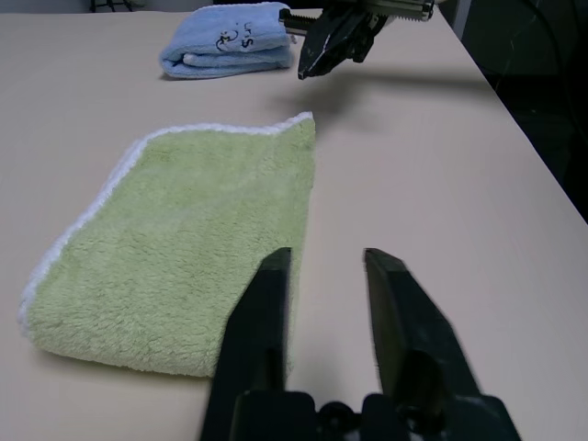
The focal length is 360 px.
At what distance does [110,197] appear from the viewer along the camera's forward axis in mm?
248

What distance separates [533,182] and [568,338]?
13.4 cm

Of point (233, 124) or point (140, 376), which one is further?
point (233, 124)

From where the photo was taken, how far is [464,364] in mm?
71

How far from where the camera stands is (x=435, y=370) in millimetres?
71

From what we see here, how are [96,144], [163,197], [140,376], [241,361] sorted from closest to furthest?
[241,361] < [140,376] < [163,197] < [96,144]

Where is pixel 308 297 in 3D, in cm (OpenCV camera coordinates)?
(0.9, 4.3, 21.2)

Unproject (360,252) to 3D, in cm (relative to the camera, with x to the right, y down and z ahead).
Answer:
(4.3, 1.8, 23.4)

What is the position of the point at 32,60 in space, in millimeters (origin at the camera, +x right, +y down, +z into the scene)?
(-385, -243, 528)

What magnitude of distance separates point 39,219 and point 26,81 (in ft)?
1.036

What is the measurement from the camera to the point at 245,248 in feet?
0.644

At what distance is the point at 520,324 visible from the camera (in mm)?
193

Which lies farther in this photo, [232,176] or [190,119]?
[190,119]

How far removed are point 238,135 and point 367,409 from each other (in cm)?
25.9

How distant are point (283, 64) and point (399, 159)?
22.9 centimetres

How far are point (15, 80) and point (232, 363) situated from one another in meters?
0.584

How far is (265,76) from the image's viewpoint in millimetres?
439

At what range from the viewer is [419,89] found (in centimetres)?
39.3

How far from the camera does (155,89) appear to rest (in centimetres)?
42.9

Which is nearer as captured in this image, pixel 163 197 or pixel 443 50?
pixel 163 197

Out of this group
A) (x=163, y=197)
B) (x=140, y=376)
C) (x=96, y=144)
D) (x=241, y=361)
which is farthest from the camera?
(x=96, y=144)

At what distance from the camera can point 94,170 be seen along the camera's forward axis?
12.41 inches

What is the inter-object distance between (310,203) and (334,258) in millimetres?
55
